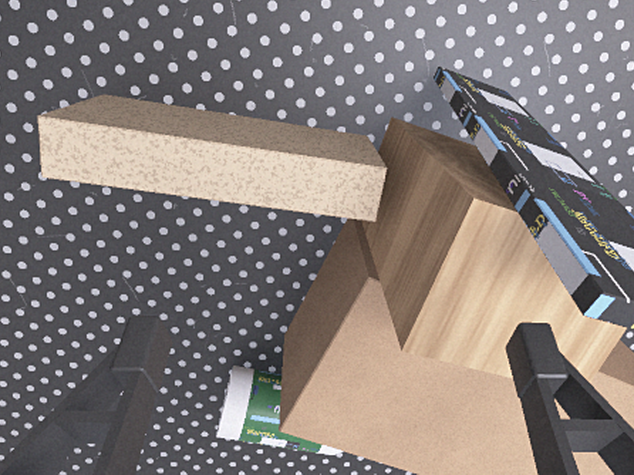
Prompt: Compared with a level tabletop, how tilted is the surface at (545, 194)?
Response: 79 deg

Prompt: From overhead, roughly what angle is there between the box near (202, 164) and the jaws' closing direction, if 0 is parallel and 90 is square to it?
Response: 9 deg

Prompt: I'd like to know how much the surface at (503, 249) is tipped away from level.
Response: 0 deg

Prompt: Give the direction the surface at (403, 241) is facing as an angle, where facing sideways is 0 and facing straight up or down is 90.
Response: 0 deg

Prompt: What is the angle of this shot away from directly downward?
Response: 25 deg

